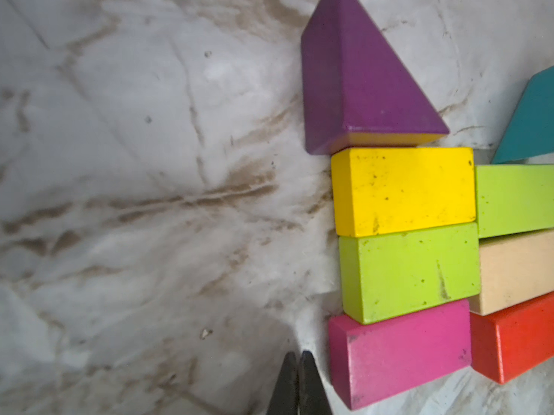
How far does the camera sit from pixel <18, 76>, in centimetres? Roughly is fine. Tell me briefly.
Roughly 8 cm from the viewpoint.
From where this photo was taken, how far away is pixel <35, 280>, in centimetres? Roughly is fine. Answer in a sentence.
It's roughly 8 cm from the lens.
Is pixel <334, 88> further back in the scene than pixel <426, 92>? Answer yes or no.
No
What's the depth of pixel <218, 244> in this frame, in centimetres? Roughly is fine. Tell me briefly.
Roughly 9 cm.
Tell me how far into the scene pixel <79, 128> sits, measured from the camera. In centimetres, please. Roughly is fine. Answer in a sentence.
I'd estimate 8 cm.
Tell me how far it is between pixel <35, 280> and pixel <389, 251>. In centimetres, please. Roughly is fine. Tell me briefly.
Around 11 cm, point to point.
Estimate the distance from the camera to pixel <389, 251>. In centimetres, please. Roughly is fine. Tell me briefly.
Roughly 9 cm from the viewpoint.
